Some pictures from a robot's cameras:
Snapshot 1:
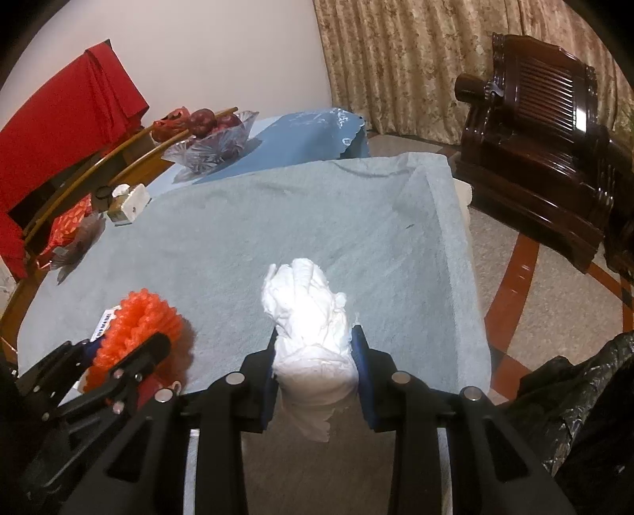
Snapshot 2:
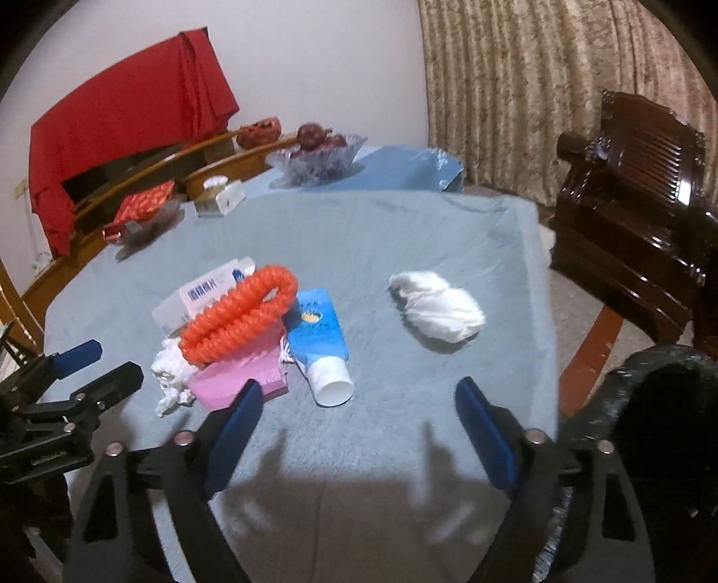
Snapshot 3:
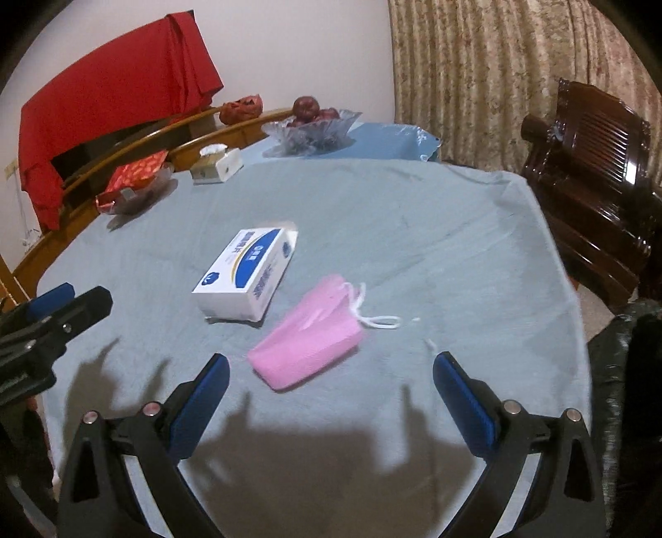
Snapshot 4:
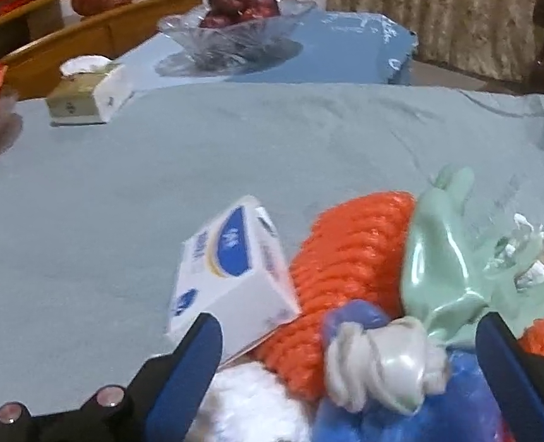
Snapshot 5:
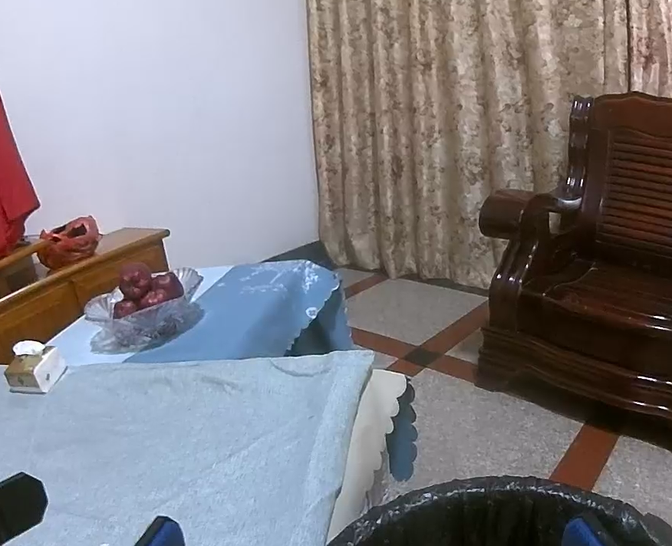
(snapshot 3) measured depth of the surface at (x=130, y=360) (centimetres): 18.7
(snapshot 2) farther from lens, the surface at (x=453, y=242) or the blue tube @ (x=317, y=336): surface at (x=453, y=242)
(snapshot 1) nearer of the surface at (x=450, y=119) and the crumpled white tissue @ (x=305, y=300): crumpled white tissue @ (x=305, y=300)
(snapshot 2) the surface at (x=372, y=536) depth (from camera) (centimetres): 11.1
